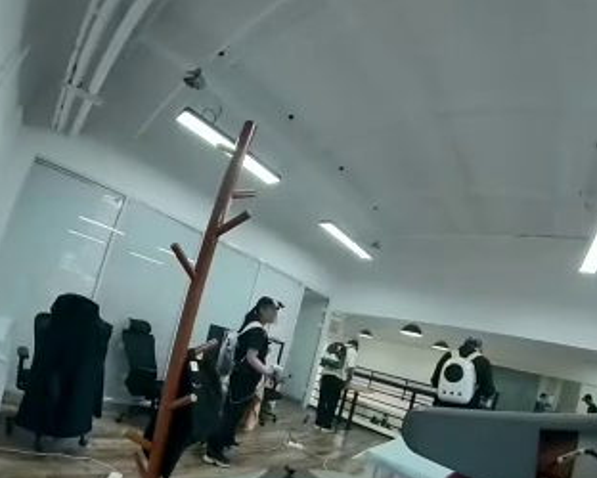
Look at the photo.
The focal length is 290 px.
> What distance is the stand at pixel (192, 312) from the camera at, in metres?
0.551 metres
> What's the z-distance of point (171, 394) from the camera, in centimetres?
48.6 centimetres
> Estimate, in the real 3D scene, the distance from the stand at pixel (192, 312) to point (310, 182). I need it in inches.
153.0 inches
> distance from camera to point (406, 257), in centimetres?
504.9 centimetres
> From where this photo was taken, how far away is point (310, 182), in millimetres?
4298 millimetres
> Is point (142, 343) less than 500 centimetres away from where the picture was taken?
yes
